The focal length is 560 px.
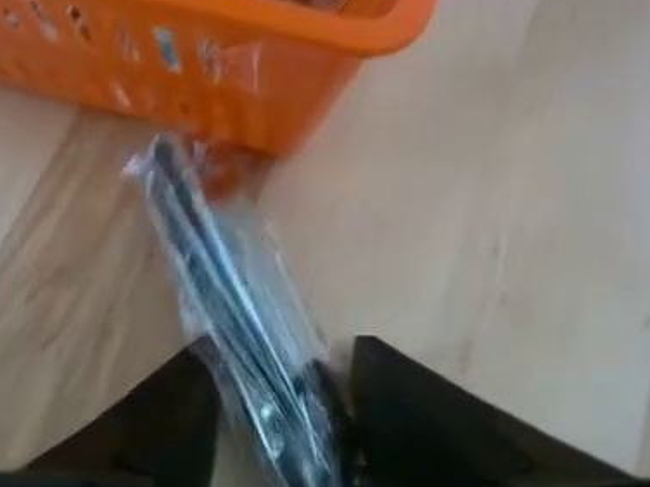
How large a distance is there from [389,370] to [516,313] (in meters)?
0.029

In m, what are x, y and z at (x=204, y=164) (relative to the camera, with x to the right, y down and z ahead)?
(-0.023, -0.015, 0.103)

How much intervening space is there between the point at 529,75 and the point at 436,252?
0.147 feet

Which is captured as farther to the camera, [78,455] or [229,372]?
[229,372]

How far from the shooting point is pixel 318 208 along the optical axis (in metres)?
0.106

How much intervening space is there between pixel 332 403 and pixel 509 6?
0.092 metres

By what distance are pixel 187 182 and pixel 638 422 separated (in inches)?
3.47

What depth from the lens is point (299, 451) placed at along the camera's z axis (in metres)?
0.089

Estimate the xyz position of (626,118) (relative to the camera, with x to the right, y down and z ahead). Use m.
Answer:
(0.059, -0.025, 0.123)

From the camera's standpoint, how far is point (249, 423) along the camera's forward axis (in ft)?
0.301

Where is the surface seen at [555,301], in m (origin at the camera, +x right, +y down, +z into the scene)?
(0.041, 0.011, 0.108)

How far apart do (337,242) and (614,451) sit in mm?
58

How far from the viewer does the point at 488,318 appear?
0.105 meters

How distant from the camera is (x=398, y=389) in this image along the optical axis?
0.279ft

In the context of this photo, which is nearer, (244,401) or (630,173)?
(244,401)

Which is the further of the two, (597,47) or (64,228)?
(597,47)

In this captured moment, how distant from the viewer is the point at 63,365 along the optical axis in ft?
0.293

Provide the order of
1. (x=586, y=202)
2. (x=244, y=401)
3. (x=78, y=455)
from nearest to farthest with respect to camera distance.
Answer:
1. (x=78, y=455)
2. (x=244, y=401)
3. (x=586, y=202)

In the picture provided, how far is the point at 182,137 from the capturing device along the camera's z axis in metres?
0.104

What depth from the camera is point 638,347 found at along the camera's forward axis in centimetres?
10.8

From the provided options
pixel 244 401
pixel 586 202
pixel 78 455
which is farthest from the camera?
pixel 586 202

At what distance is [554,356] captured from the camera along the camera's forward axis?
105 millimetres

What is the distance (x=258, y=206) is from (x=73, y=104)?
4.2 cm
